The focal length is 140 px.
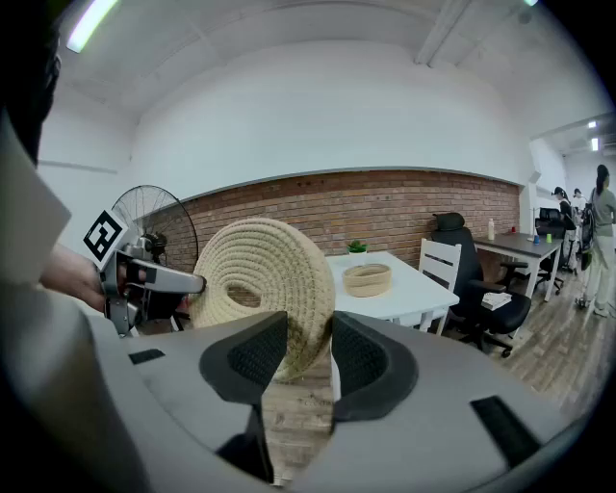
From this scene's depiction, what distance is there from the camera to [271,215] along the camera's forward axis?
4.086 feet

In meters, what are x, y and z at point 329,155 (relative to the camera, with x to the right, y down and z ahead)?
(0.149, -0.664, 1.004)

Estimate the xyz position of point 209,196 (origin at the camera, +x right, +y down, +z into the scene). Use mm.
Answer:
(-1026, -471, 1279)

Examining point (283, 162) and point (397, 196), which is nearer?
point (283, 162)

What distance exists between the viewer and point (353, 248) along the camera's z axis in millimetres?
875

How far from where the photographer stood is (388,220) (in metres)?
1.159

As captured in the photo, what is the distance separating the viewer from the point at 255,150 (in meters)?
1.033

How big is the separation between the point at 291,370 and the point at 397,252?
4.421 feet

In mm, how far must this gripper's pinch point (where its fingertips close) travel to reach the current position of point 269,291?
36

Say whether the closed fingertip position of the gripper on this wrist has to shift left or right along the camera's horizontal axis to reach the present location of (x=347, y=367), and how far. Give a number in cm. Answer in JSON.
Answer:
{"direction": "right", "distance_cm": 3.3}

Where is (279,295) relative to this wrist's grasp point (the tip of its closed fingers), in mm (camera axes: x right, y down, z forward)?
(-19, -8, 13)

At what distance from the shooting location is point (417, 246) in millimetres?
1164

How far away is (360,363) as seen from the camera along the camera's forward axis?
0.070 meters

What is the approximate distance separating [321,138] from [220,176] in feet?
2.978

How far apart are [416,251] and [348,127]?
121.9 centimetres

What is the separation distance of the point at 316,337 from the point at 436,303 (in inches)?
21.06

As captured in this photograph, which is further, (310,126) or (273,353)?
(310,126)

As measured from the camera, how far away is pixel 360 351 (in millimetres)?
72

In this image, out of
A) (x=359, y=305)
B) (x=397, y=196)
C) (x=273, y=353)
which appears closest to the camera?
(x=273, y=353)

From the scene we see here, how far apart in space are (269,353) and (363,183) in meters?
1.293

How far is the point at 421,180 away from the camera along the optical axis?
3.531ft

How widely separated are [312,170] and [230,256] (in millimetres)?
1055

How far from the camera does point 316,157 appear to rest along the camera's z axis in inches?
39.92

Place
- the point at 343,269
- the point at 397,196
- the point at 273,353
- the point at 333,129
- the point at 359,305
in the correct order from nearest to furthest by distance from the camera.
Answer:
1. the point at 273,353
2. the point at 359,305
3. the point at 343,269
4. the point at 333,129
5. the point at 397,196

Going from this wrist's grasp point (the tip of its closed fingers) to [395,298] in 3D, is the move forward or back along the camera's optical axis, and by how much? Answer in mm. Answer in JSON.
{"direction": "forward", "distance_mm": 384}

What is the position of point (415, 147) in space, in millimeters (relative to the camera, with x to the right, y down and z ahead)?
(875, -791, 925)

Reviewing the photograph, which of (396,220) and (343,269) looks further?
(396,220)
